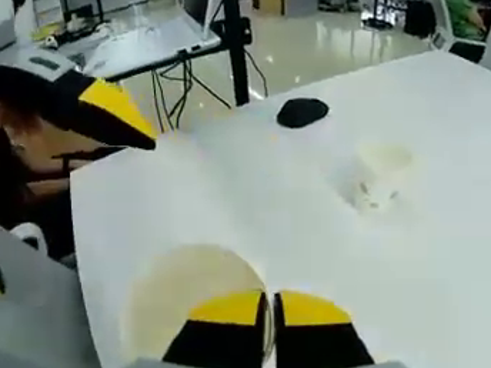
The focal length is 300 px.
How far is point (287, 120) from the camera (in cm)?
54.3
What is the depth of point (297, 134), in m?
0.52
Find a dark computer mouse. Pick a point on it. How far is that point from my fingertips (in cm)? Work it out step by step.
Where the fingertips would meet: pixel (292, 266), depth ≈ 12.8 cm
Dark computer mouse: pixel (299, 111), depth ≈ 54.6 cm
Ahead = object depth - fingertip depth = 54.6 - 12.8 = 41.8 cm
Right of the fingertips ≈ 4.6 cm
Down from the fingertips ≈ -11.5 cm
Straight-line distance = √(ahead² + right² + down²) = √(41.8² + 4.6² + (-11.5)²) = 43.6 cm
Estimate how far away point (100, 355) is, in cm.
21.6
